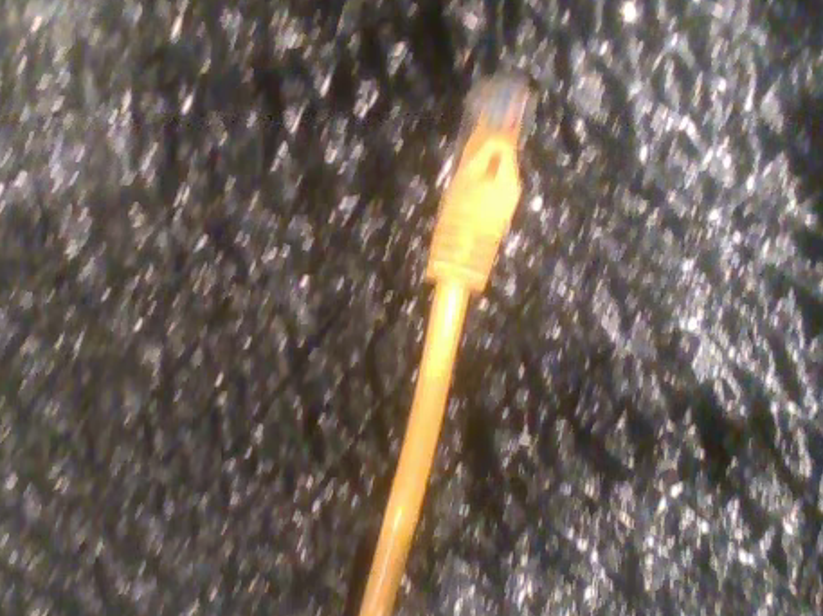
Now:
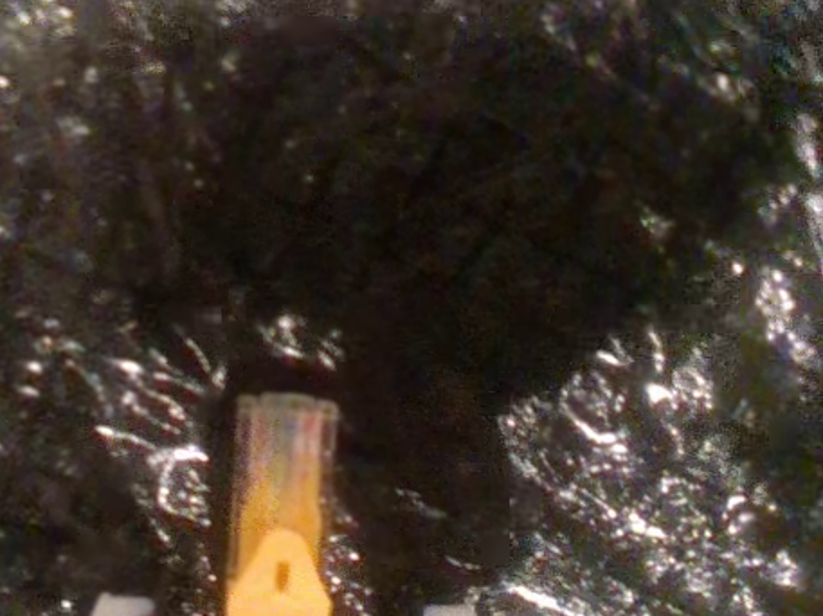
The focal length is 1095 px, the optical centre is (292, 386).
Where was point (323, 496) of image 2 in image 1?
[526, 136]
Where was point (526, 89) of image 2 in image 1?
out of view
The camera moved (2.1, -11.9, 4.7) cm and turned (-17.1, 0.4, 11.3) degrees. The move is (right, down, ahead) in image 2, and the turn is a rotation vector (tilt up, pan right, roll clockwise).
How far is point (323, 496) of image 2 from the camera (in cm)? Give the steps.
In image 1: (526, 136)
Lens distortion: small
Without the rotation = (526, 136) rotated by (17.1, -0.4, -11.3) degrees = (453, -291)
Parallax in y = -291 − 496 = -787 px
Pixels from centre = -291 − 386 = -677 px
Depth = (focal length × move down − pixels from centre × move ahead) / parallax = (1095 × (-11.9) − (-677) × 4.7) / (-787) = (-13030.5 − (-3181.9)) / (-787) = -9848.6 / (-787) = 12.5 cm
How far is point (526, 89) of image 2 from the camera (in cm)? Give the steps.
In image 1: out of view, so can't triangulate
Depth ≈ 11.5 cm
